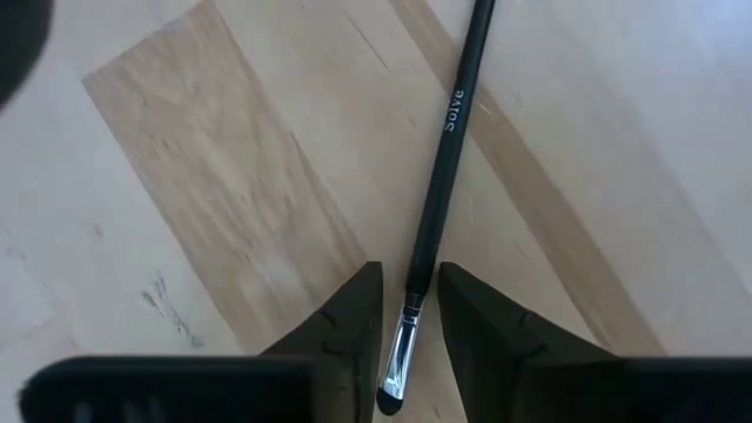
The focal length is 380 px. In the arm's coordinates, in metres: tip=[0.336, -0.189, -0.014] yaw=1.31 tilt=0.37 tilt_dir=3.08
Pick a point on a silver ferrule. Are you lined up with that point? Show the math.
Silver ferrule: pixel (393, 385)
Going straight down, the gripper lands at: (413, 281)
Offset right in the picture ≈ -0.006 m
Offset up in the picture ≈ -0.028 m
Picture right, in the arm's axes = (cos(yaw), sin(yaw)) = (cos(1.31), sin(1.31)) = (0.258, 0.966)
Picture up, in the arm's axes = (-sin(yaw), cos(yaw)) = (-0.966, 0.258)
Move = offset right × picture right + offset up × picture up = -0.006 × (0.258, 0.966) + (-0.028) × (-0.966, 0.258) = (0.025, -0.013) m
New position = tip + move = (0.336, -0.189) + (0.025, -0.013) = (0.361, -0.202) m
Length of the move = √(0.025² + (-0.013)²) = 0.028 m
Lined up (within 0.02 m)? 0.028 ≥ 0.02, so no
